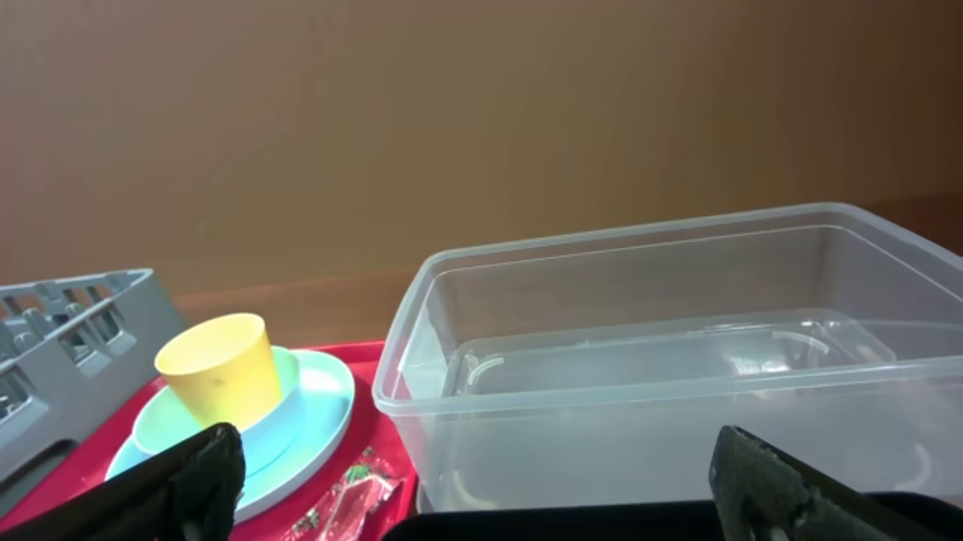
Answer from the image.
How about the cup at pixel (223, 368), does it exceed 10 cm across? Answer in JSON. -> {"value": false}
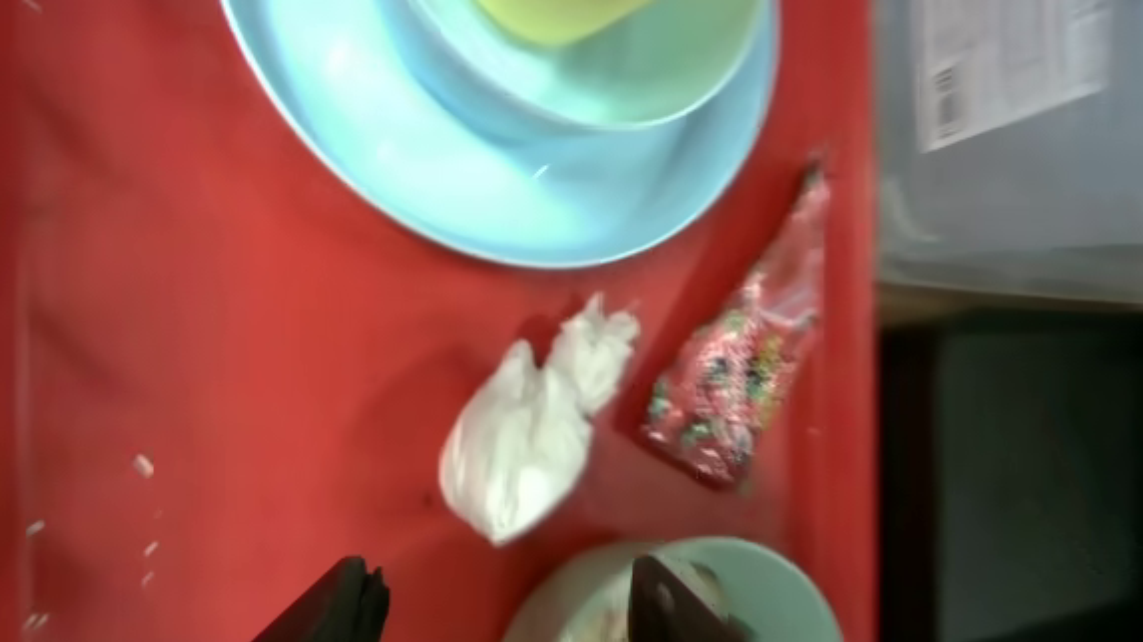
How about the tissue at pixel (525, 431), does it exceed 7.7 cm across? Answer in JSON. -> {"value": false}
